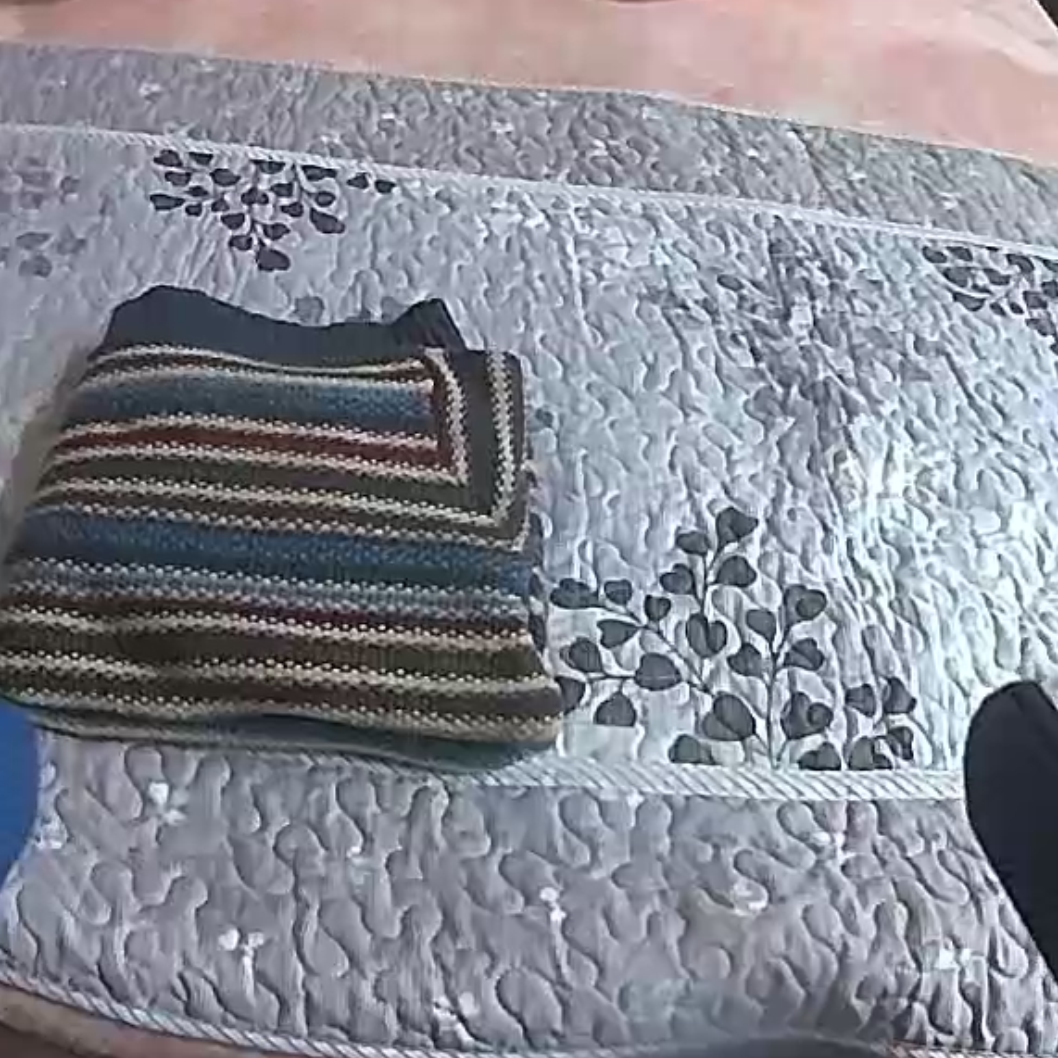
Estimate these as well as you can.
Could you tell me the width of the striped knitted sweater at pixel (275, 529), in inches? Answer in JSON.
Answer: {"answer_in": 9.9}
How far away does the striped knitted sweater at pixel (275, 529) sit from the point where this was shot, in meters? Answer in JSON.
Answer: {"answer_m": 0.538}
